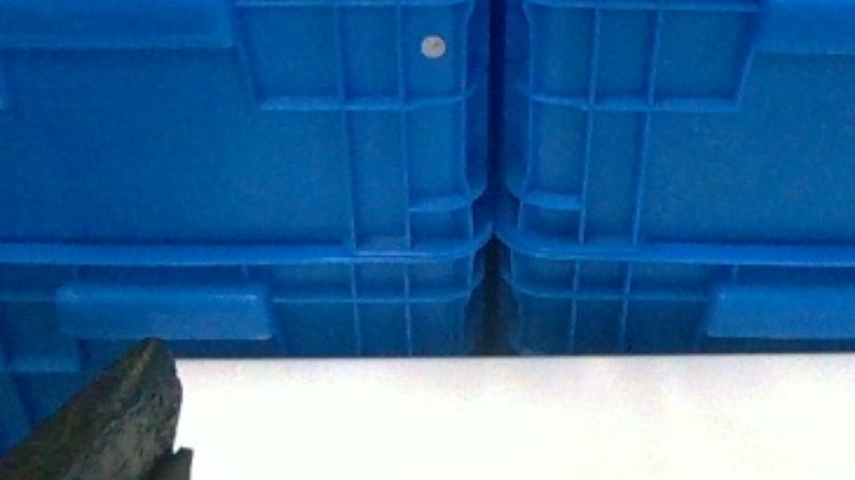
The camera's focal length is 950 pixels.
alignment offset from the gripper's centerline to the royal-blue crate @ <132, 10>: left by 148 millimetres, down by 66 millimetres
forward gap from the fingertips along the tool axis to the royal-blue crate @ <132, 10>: 273 millimetres
